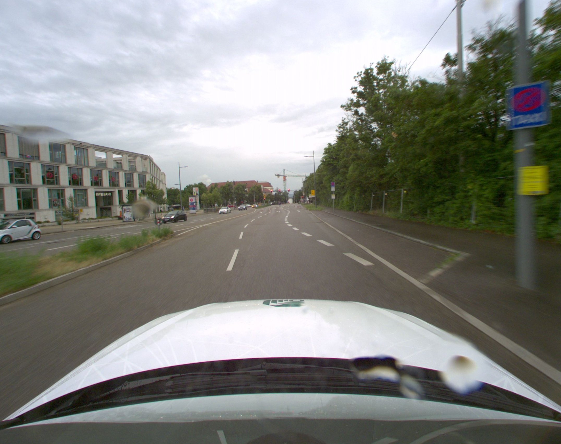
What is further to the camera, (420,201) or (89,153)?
(89,153)

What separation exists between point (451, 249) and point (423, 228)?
4.73 m

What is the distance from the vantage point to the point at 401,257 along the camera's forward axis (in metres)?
6.74

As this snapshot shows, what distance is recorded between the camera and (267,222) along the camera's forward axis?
21.8 metres

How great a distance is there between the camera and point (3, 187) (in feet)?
120

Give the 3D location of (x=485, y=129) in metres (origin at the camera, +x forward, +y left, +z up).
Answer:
(10.61, -8.79, 3.93)

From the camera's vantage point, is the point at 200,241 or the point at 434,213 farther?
the point at 434,213

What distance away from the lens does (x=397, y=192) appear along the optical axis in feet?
64.3

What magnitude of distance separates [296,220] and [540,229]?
52.7 feet

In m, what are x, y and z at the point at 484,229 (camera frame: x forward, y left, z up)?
(9.48, -7.61, -0.27)

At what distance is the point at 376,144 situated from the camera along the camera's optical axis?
2034 cm

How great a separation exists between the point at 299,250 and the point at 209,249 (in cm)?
316

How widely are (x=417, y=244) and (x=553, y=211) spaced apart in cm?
364

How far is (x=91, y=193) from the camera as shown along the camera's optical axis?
49.8 metres

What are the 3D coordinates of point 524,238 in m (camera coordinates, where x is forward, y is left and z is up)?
(7.56, -7.23, -0.48)

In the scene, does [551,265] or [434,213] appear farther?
[434,213]

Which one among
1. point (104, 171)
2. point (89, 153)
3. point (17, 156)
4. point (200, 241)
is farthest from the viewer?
point (104, 171)

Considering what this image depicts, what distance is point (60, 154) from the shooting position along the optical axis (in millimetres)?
44169

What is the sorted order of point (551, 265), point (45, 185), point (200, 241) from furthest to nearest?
point (45, 185), point (200, 241), point (551, 265)

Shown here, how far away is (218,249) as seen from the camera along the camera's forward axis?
8.87m

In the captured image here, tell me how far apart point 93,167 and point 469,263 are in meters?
62.2

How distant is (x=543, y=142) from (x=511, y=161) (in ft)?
6.08

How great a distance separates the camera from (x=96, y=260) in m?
7.09
